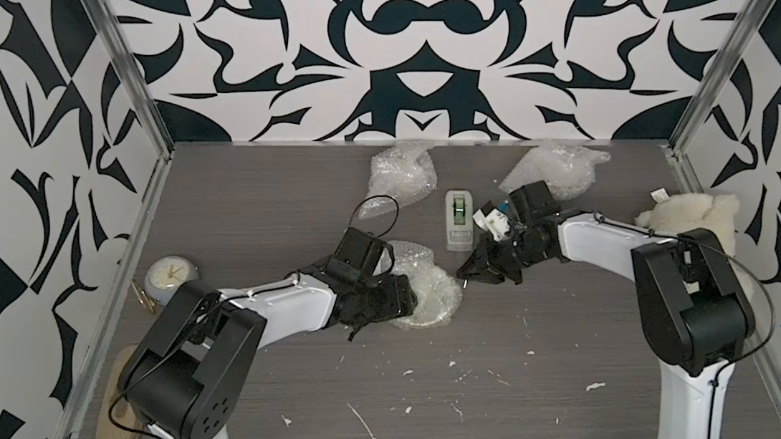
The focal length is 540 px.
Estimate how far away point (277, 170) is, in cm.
120.3
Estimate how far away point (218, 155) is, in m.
1.233
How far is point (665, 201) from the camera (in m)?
1.017
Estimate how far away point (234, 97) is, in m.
1.170
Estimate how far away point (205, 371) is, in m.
0.482
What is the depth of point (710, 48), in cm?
108.5
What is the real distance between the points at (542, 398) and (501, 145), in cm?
59.5
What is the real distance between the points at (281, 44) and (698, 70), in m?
0.860
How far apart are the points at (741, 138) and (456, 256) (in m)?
0.609
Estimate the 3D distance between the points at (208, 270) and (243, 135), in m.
0.369
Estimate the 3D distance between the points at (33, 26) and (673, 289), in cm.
96.7
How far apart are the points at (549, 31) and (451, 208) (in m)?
0.398
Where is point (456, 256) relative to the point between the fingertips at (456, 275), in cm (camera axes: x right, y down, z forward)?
0.2, -3.1, 2.0
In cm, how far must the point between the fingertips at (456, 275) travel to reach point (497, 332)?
12.2
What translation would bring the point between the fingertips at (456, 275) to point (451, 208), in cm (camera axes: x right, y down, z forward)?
-0.2, -12.0, 7.8
